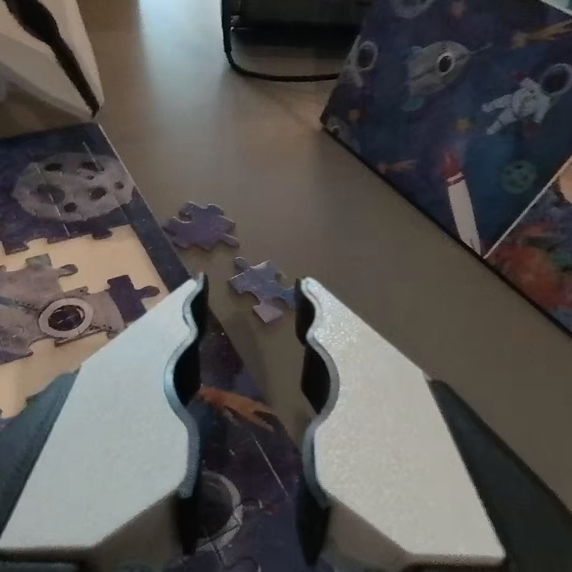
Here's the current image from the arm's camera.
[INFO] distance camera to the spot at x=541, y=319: 25.4cm.
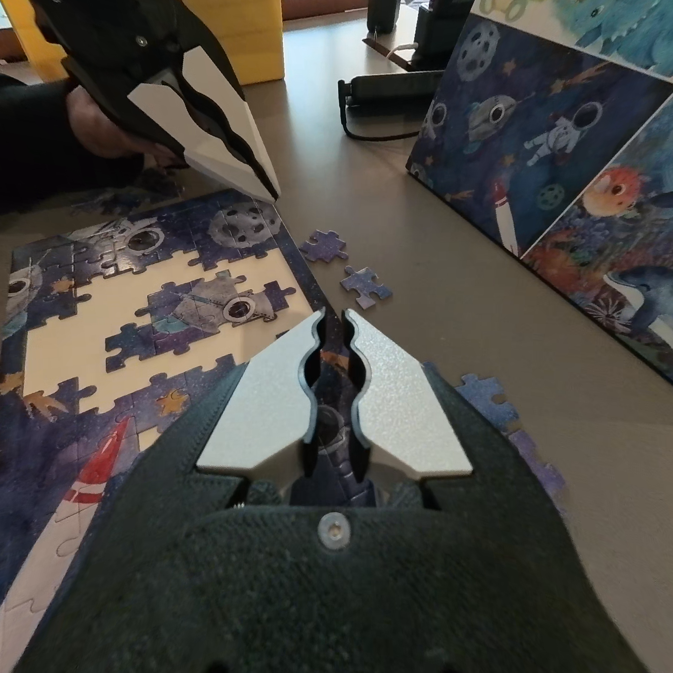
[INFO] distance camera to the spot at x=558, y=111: 18.4cm.
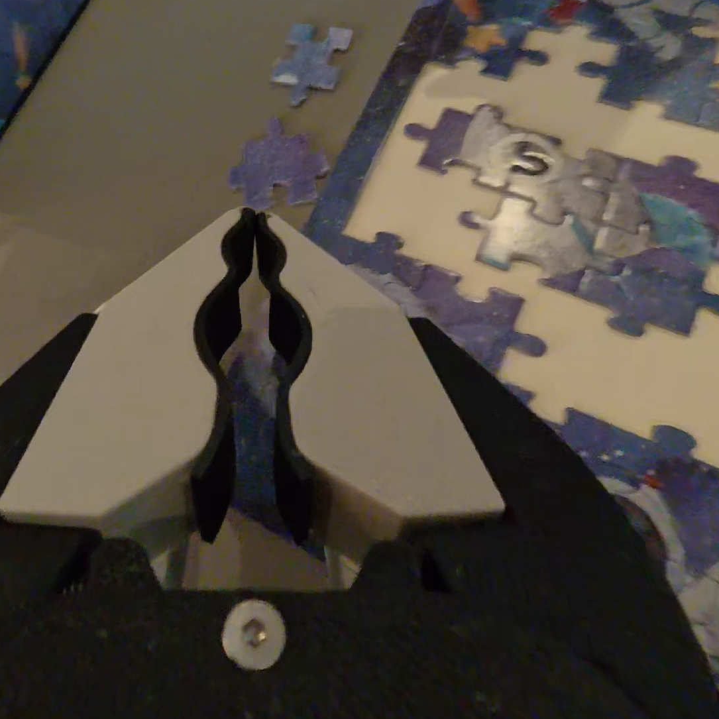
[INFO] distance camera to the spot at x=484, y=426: 8.3cm.
